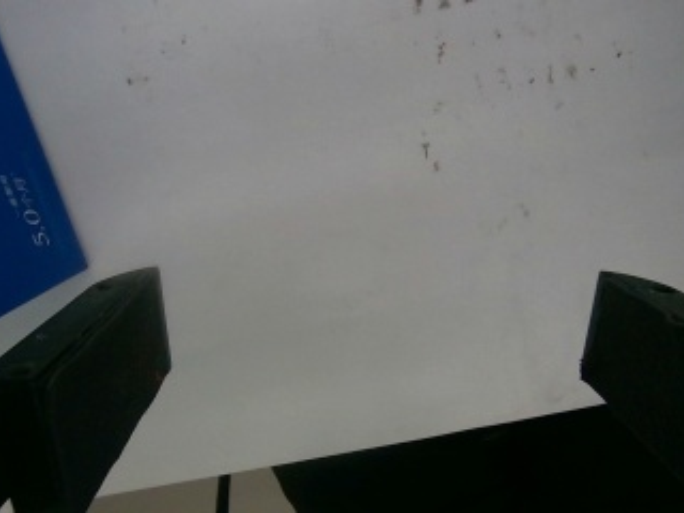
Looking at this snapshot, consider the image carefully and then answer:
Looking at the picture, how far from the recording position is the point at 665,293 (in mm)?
80

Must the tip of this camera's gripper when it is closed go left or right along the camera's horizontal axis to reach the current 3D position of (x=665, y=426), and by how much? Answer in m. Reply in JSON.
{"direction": "right", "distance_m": 0.044}

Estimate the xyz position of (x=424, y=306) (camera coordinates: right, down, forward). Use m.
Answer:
(0.044, 0.027, 0.251)

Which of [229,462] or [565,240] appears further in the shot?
[229,462]

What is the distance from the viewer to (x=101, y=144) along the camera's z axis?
0.731 feet

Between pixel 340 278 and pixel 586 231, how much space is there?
0.427 ft

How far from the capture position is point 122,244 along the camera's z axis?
23.6cm

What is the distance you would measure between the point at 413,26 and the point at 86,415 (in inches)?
8.25

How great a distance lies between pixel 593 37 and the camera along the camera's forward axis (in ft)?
0.720

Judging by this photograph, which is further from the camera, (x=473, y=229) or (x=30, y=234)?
(x=473, y=229)

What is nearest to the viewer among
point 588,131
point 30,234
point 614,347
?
point 614,347

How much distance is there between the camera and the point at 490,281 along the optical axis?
0.249 m

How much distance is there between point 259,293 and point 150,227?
0.065 m

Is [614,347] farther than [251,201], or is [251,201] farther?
[251,201]

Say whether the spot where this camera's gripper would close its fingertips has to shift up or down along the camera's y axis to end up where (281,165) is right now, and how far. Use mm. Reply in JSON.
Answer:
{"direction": "up", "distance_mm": 52}

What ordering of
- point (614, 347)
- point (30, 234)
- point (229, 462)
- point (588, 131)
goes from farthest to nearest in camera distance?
point (229, 462)
point (588, 131)
point (30, 234)
point (614, 347)

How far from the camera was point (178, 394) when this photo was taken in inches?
10.20

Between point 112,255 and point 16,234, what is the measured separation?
53mm

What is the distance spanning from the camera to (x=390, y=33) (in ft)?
0.706

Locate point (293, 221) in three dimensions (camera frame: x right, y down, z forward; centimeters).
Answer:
(-2.5, -1.8, 23.7)

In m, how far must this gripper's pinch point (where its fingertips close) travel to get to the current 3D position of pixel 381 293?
0.136

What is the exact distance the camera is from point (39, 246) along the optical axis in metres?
0.200

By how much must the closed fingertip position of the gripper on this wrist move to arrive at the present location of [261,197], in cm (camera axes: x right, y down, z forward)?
(-4.6, -3.7, 11.9)

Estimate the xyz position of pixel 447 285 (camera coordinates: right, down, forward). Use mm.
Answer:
(56, 15, 249)

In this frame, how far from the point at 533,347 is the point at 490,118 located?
127 mm

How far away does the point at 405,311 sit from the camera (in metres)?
0.252

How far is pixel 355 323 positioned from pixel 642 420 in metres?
0.180
